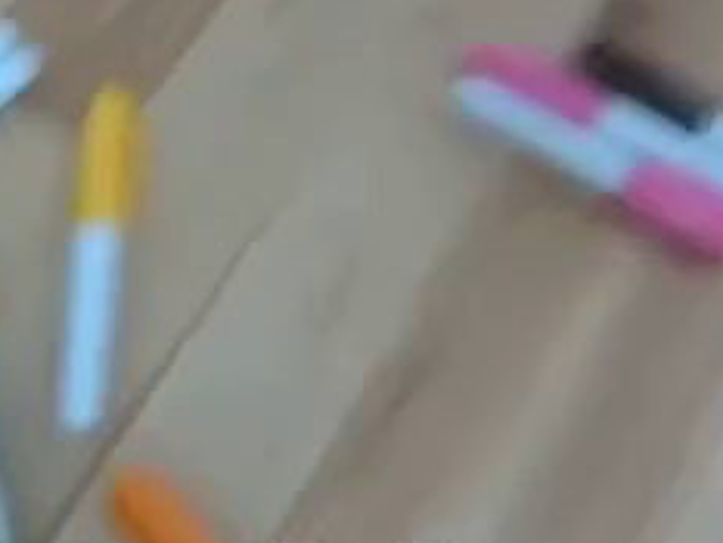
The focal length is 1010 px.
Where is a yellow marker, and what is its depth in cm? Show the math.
Position in the image: (110, 159)
Edge pixels: (82, 428), (119, 89)
Size in pixels = √((119 - 82)² + (428 - 89)²) = 341 px
True size ≈ 8.6 cm
Depth = focal length × true size / size in pixels = 1010 × 8.6 / 341 = 25.5 cm
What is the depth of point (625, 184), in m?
0.261
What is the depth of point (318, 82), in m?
0.269
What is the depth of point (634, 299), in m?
0.264
